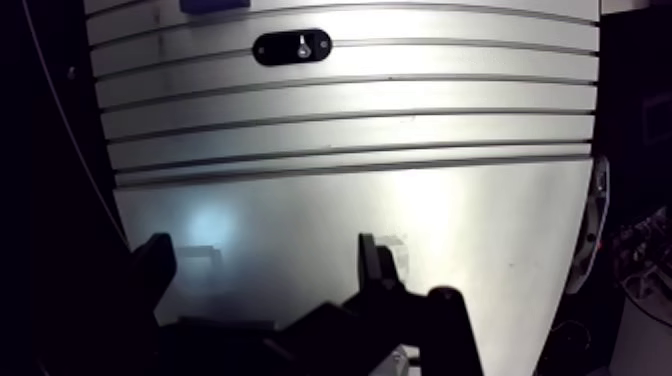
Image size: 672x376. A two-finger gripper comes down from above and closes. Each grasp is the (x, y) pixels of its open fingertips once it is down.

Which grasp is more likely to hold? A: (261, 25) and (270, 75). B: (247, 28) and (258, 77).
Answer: A

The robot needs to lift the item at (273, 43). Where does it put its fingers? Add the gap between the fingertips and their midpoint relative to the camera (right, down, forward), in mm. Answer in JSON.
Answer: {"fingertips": [[289, 23], [293, 71]], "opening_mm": 65, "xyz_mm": [-53, -198, 474]}

